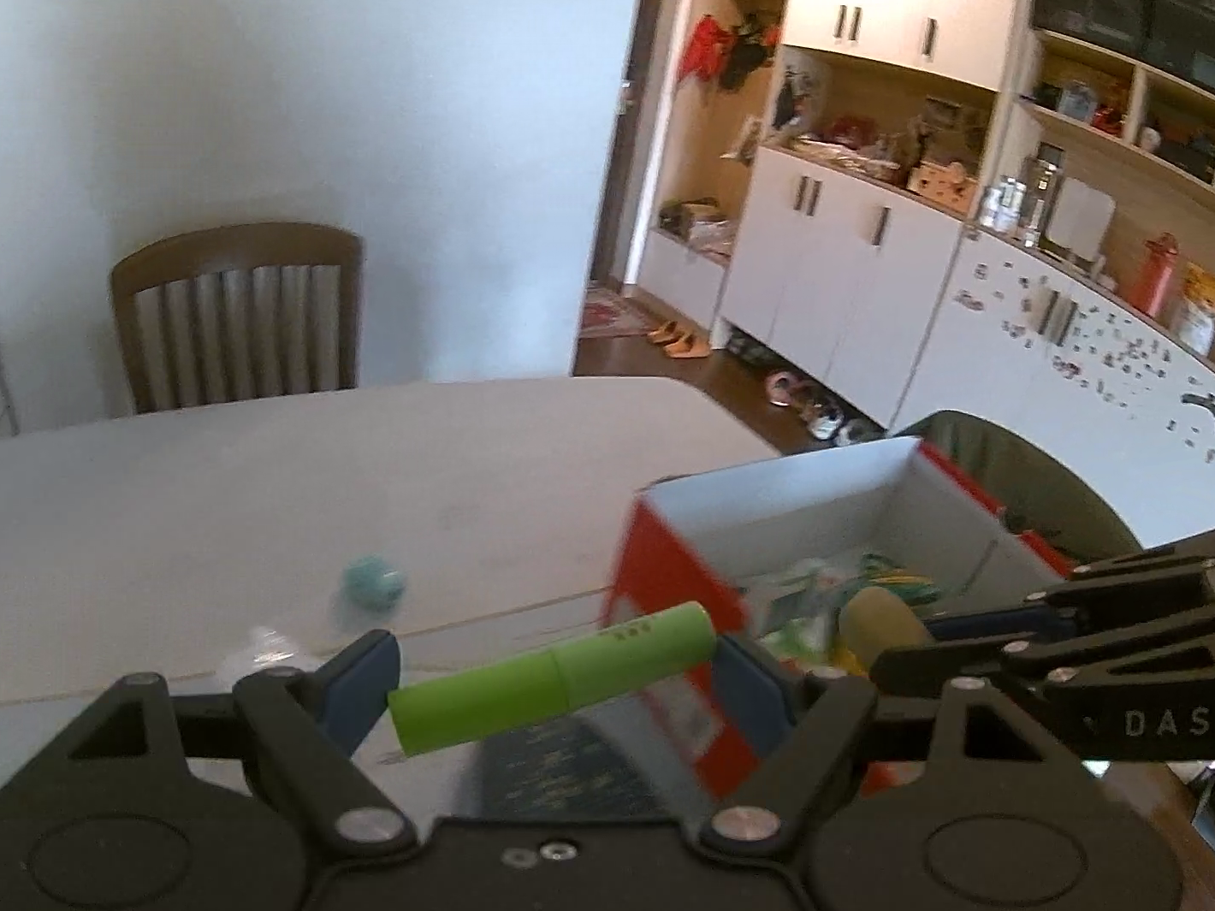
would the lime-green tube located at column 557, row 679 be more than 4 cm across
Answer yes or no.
No
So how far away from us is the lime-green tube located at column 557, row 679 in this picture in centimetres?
14.2 cm
